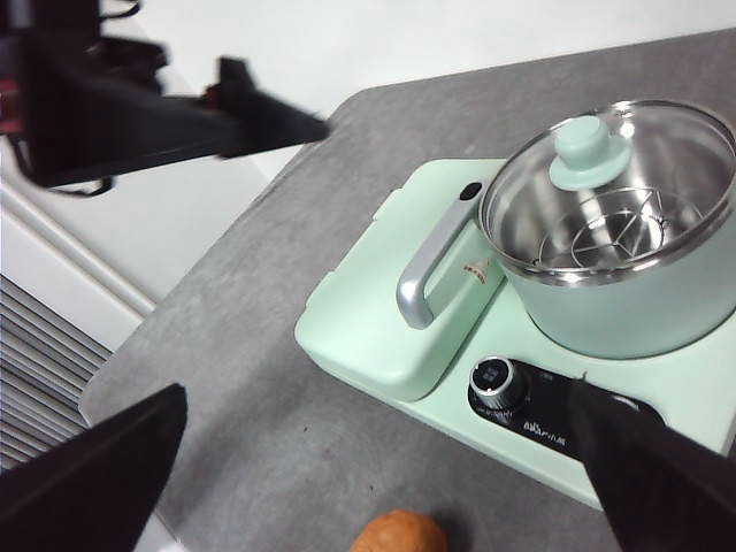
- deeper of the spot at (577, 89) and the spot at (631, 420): The spot at (577, 89).
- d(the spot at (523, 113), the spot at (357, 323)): 427 millimetres.
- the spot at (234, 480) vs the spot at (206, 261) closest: The spot at (234, 480).
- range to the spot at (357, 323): 457 millimetres.
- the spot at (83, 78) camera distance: 201 millimetres.
